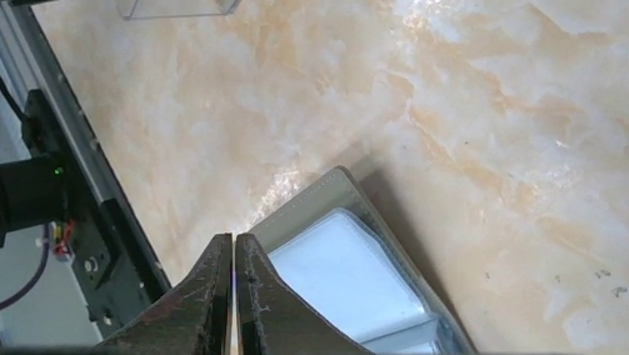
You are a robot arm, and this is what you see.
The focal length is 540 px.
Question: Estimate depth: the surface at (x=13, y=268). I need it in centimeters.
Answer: 66.8 cm

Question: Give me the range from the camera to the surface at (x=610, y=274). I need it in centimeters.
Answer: 19.2 cm

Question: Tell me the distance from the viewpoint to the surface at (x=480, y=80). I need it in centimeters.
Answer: 20.8 cm

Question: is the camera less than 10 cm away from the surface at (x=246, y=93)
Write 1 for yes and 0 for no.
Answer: 0

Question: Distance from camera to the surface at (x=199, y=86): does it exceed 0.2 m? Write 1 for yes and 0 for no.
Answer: 1

